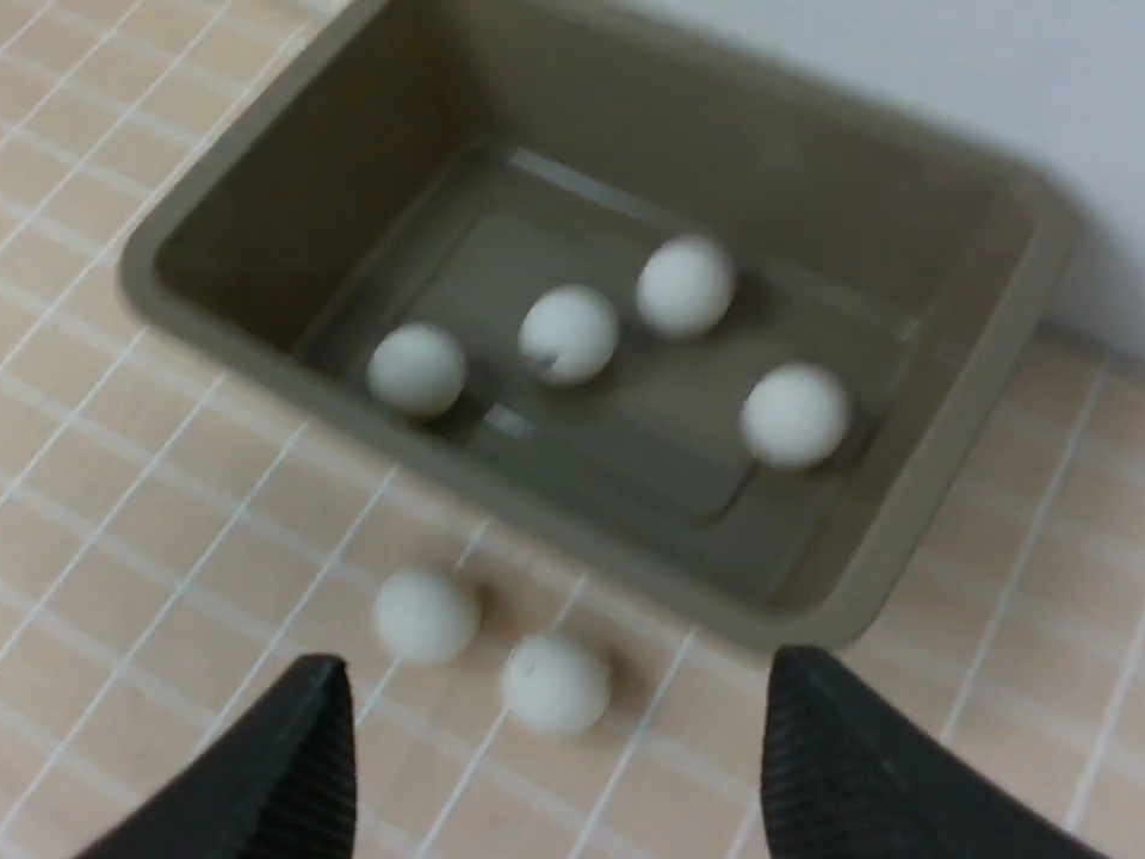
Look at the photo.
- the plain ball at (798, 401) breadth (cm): 4
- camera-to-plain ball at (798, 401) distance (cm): 42
